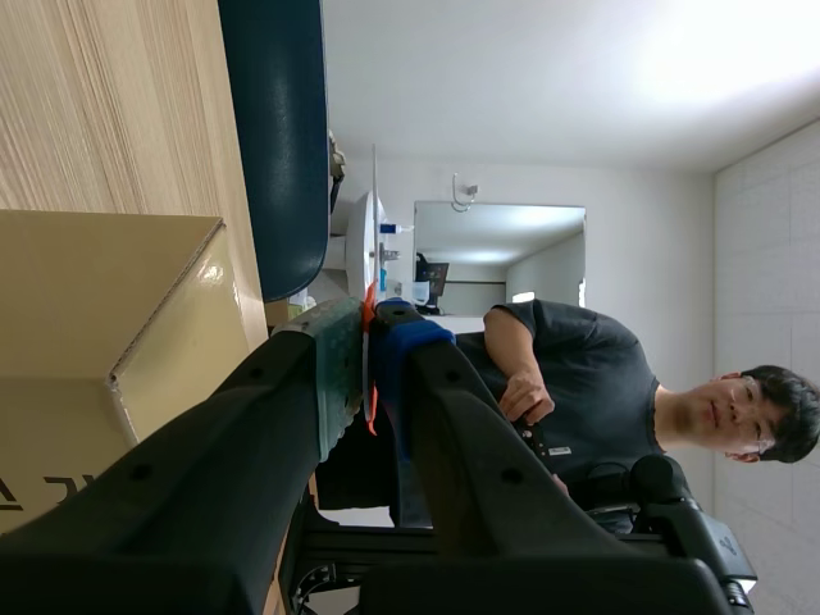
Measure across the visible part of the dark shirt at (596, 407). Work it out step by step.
Real size ≈ 36.9 cm
Edge pixels: (569, 306), (613, 471)
Apparent size = √((613 - 569)² + (471 - 306)²) = 171 px
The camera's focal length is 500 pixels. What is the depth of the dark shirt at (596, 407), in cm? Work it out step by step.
Depth = focal length × real size / apparent size = 500 × 36.9 / 171 = 107.9 cm
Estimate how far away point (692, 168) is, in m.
2.597
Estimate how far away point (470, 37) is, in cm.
160.4
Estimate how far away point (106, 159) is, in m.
0.290
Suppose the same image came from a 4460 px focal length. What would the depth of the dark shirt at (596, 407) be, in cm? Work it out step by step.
Depth = focal length × real size / apparent size = 4460 × 36.9 / 171 = 962.4 cm
